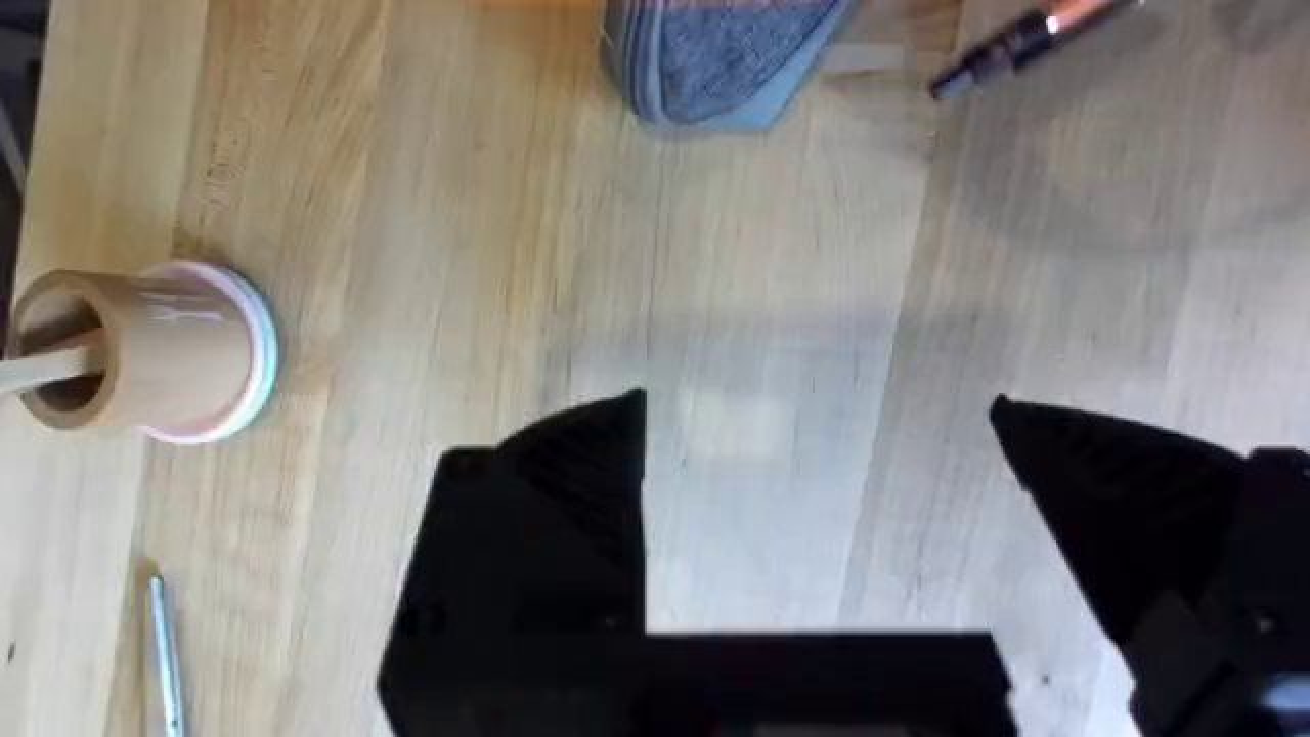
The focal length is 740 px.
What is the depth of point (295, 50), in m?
0.330
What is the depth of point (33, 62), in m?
1.330
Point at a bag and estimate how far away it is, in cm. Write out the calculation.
Pixel: (715, 60)
Endpoints: (606, 65), (813, 65)
Size in pixels = 813 − 606 = 207 px
Physical size ≈ 7.5 cm
Depth = focal length × physical size ÷ size in pixels = 740 × 7.5 ÷ 207 = 26.8 cm
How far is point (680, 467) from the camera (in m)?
0.295
